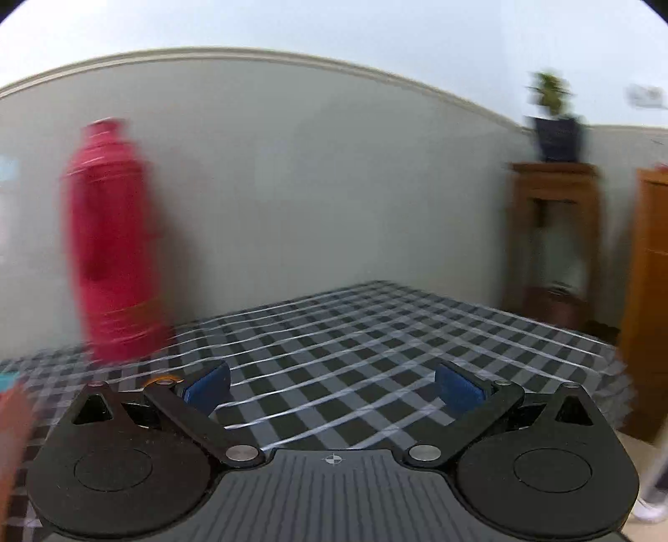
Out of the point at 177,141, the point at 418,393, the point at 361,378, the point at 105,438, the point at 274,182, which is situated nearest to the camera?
the point at 105,438

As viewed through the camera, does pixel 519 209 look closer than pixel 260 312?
No

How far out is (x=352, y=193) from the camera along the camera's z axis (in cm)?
71.5

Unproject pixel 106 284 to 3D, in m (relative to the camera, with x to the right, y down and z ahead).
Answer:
(-0.319, -0.004, 0.358)

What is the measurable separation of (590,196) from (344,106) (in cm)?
76.4

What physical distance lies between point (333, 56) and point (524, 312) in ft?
3.28

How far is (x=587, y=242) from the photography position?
2.336 feet

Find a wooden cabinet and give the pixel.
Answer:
(647, 292)

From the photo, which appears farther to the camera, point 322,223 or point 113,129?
point 322,223

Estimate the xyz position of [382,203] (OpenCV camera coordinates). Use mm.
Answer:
(126, -210, 762)

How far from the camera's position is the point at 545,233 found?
1.09 metres

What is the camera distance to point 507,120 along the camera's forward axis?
1.02m

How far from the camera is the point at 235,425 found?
0.27m

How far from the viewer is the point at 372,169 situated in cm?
73.2

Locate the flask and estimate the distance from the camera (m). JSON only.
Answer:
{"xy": [112, 245], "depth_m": 0.356}

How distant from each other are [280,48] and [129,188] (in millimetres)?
498

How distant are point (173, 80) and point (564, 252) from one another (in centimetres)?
147.7

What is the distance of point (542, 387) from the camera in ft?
0.89

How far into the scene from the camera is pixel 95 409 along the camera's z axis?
0.218ft

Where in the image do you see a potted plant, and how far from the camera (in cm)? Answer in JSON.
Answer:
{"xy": [555, 129], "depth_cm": 73.2}
